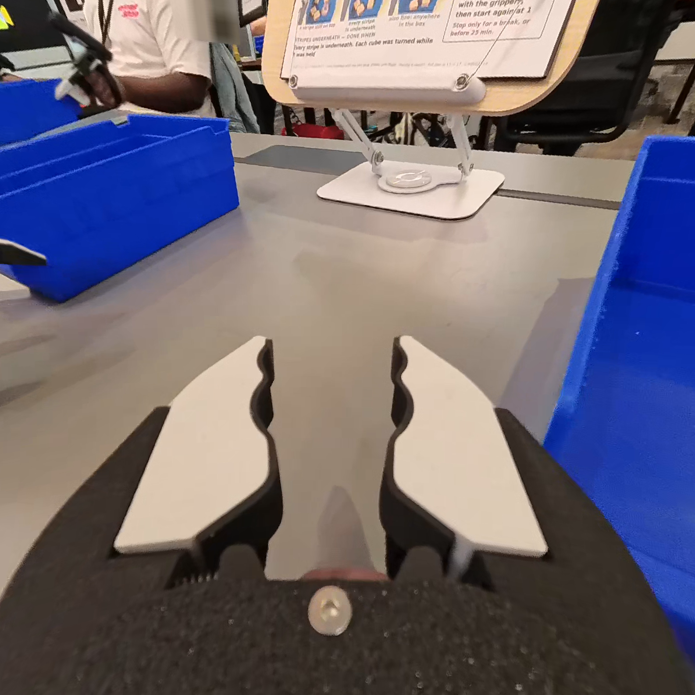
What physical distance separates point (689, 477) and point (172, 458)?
0.242 meters

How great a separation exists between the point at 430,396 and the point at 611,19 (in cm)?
194.0

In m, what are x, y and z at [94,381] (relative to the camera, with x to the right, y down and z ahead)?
(-0.196, 0.026, 0.265)

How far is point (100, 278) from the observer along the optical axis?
37.6 centimetres

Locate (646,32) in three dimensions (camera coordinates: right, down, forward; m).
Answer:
(1.051, -1.108, 1.352)

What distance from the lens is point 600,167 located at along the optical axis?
51.5 cm

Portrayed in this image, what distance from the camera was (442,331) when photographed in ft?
0.928

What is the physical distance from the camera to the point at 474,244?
1.255ft

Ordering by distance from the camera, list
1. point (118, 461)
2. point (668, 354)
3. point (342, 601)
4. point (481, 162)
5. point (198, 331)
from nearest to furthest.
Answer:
1. point (342, 601)
2. point (118, 461)
3. point (668, 354)
4. point (198, 331)
5. point (481, 162)

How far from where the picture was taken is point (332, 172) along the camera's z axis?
1.955 ft

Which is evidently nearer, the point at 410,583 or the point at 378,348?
the point at 410,583

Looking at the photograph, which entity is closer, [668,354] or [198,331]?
[668,354]

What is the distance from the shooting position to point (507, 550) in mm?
60

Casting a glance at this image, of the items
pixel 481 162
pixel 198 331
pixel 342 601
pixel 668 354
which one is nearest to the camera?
pixel 342 601

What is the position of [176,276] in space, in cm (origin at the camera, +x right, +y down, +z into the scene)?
(-18.4, -7.5, 37.7)

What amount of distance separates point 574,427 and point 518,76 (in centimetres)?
29.0

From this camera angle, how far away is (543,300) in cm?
30.2

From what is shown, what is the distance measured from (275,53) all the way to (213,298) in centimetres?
31.5

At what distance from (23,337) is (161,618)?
386 millimetres

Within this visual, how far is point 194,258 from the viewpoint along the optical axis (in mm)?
405

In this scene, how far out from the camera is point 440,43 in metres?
0.338

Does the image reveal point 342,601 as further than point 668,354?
No

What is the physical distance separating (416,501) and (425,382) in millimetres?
41
